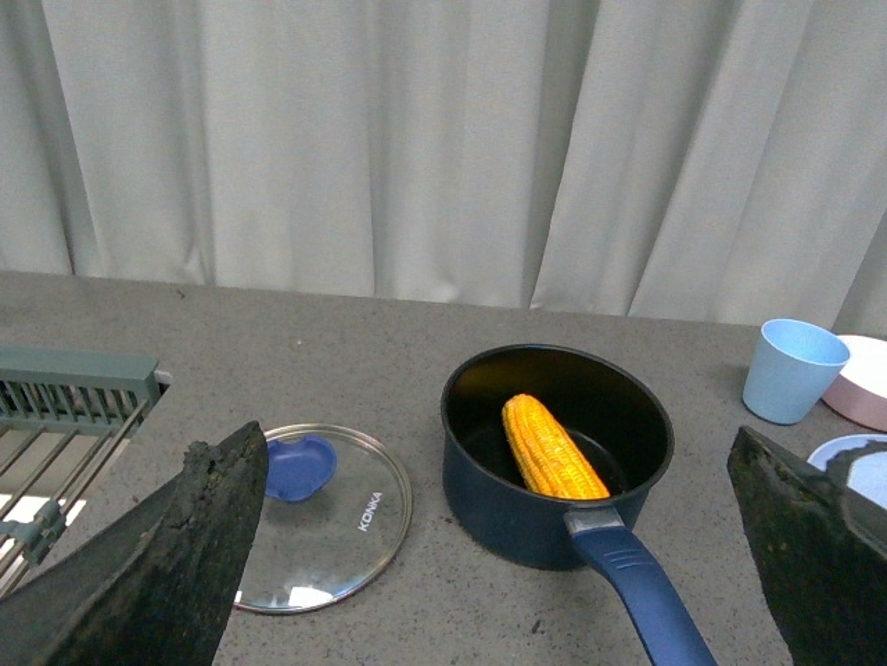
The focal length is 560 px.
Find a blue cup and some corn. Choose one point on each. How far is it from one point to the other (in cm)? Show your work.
Blue cup: pixel (798, 360), depth ≈ 50.1 cm
Corn: pixel (556, 471), depth ≈ 39.6 cm
Difference in the image plane ≈ 25.5 cm
Depth difference = 50.1 - 39.6 = 10.5 cm
Distance = sqrt(difference in the image plane^2 + depth difference^2) = sqrt(25.5^2 + 10.5^2) = 27.6 cm
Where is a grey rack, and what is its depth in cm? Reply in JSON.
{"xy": [63, 396], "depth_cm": 57.7}
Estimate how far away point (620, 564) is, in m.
0.291
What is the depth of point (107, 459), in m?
0.523
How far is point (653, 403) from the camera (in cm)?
43.4
